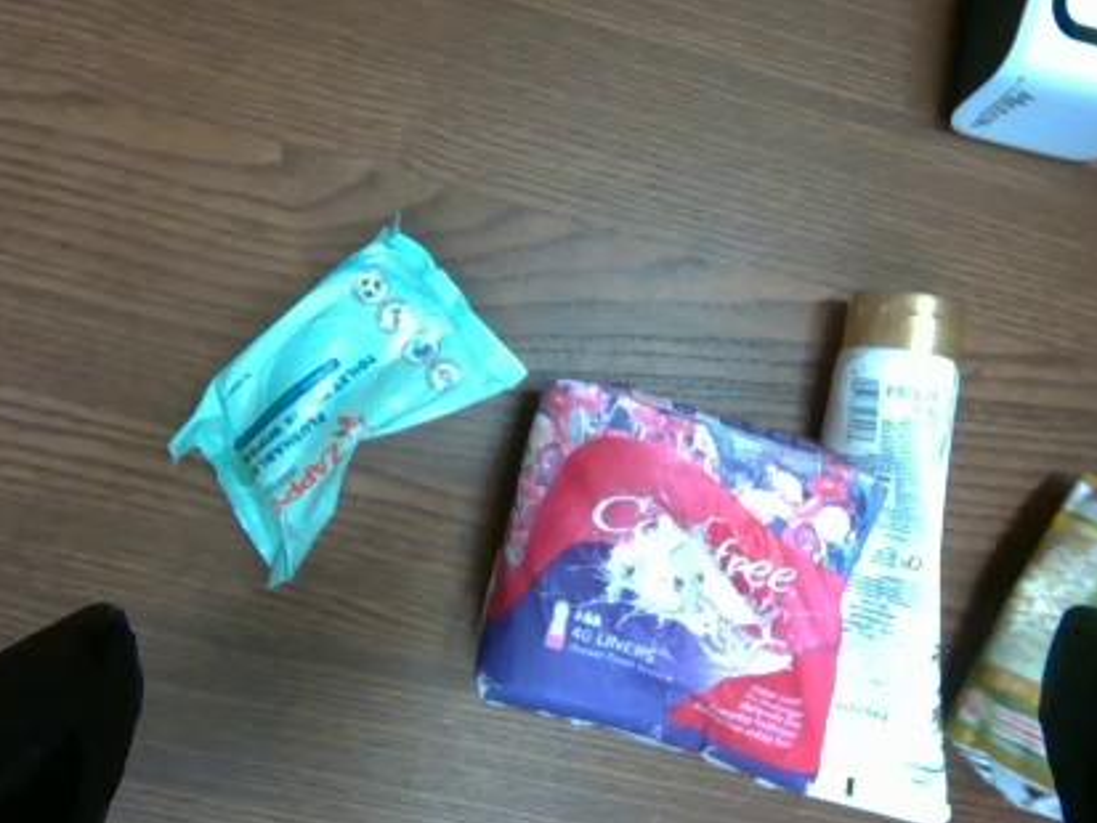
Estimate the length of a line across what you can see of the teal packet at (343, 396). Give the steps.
Physical size ≈ 12.1 cm
Edges: (228, 496), (461, 295)
Size in the image = √((461 - 228)² + (496 - 295)²) = 308 px
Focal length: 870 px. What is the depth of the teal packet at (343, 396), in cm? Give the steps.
Depth = focal length · physical size / size in the image = 870 · 12.1 / 308 = 34.2 cm
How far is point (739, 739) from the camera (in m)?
0.303
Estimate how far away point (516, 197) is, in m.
0.373
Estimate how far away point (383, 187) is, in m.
0.365
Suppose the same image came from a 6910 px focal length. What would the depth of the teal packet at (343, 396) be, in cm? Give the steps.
Depth = focal length · physical size / size in the image = 6910 · 12.1 / 308 = 271.5 cm
